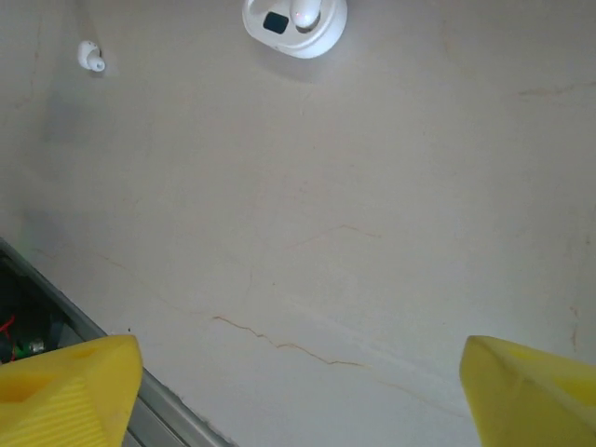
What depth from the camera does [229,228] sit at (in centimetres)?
21.6

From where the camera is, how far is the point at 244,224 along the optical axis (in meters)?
0.210

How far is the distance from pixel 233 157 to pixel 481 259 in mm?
142

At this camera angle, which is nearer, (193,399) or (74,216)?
(193,399)

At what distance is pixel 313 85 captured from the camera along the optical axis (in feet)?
0.619

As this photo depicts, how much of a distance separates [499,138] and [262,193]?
118mm

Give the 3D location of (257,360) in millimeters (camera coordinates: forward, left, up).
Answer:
(202, 21, -76)

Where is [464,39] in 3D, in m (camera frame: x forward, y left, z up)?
(0.151, -0.070, 0.076)

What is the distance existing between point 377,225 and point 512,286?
59mm

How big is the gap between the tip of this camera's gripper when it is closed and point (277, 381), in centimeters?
11.3

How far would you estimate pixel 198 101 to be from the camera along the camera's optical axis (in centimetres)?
23.4

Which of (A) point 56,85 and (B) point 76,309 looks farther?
(A) point 56,85

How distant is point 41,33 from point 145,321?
309 mm

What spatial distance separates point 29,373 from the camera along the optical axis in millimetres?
72

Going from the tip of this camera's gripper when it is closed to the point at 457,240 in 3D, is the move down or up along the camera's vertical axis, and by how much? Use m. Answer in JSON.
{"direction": "up", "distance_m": 0.027}

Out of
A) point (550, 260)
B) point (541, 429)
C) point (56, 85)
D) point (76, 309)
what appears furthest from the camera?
point (56, 85)

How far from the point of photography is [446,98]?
154 millimetres

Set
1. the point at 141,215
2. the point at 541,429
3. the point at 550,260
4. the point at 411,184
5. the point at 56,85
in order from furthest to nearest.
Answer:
the point at 56,85 → the point at 141,215 → the point at 411,184 → the point at 550,260 → the point at 541,429

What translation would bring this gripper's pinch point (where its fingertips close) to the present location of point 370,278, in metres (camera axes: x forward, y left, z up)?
(0.075, -0.033, 0.008)

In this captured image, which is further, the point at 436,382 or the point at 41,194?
the point at 41,194

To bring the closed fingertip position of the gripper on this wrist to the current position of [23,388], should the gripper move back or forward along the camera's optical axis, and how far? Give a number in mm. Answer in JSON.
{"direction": "back", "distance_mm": 22}

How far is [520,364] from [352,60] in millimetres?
151

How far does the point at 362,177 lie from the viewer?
0.567ft

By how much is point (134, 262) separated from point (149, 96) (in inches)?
4.72

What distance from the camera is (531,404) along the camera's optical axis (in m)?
0.068

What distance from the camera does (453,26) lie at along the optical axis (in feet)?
0.502

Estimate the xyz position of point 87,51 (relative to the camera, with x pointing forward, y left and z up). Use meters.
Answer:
(0.286, 0.165, 0.136)
